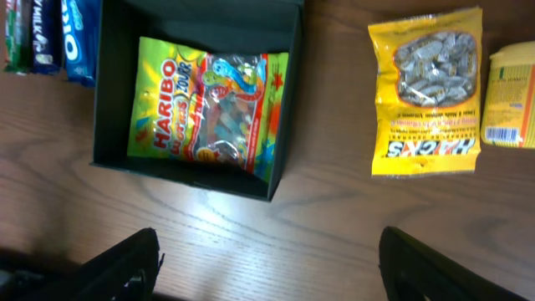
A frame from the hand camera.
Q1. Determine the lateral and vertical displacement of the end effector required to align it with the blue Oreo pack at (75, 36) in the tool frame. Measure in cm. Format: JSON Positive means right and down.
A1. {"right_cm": -22.4, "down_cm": -6.1}

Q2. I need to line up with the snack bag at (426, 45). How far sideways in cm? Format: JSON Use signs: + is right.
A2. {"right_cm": 15.7}

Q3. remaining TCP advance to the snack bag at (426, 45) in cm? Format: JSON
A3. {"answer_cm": 21.1}

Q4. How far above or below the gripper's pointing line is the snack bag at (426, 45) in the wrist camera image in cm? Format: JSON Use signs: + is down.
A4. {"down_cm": -5.4}

